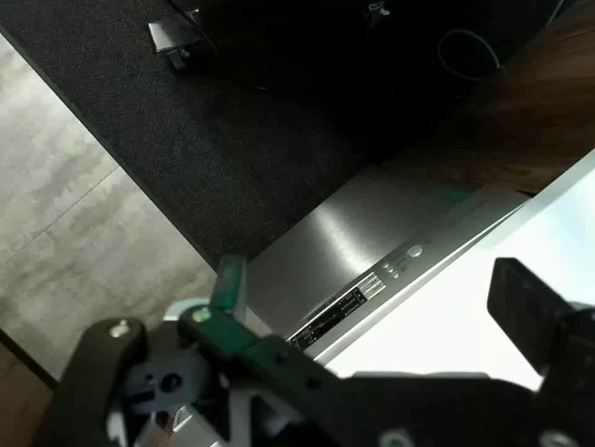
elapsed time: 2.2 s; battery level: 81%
Is the spot at pixel (132, 298) more than 3000 millimeters from where the picture was taken?
Answer: No
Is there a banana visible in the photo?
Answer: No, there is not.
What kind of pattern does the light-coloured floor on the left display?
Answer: It displays a mottled, stone-like pattern in grey and beige tones.
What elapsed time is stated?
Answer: 2.2 s
Next: depth of the spot at pixel (45, 110) minus depth of the round button near (414, 250).
Answer: My estimate is 748 millimeters.
depth of the dishwasher near (315, 267)
Answer: Close to 863 millimeters.
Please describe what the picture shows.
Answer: The picture shows a metallic appliance with a control panel beside a bright white surface, viewed from above past dark gripper parts, with dark and light flooring nearby.
